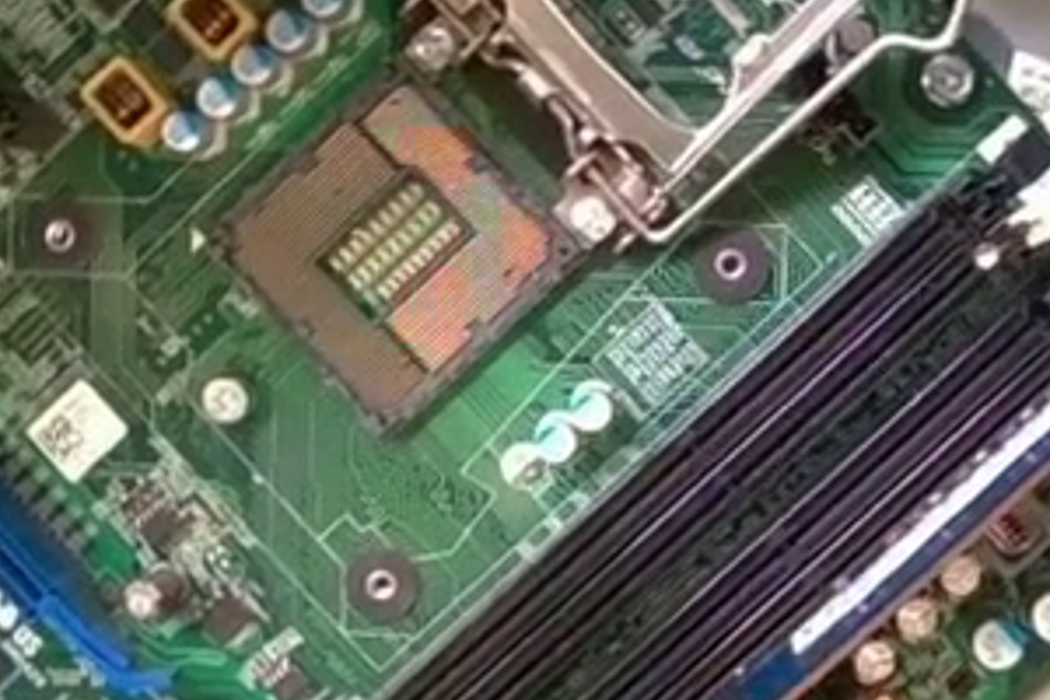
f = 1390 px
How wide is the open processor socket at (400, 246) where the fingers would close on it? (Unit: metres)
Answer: 0.040m
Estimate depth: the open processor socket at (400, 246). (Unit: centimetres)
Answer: 21.7cm
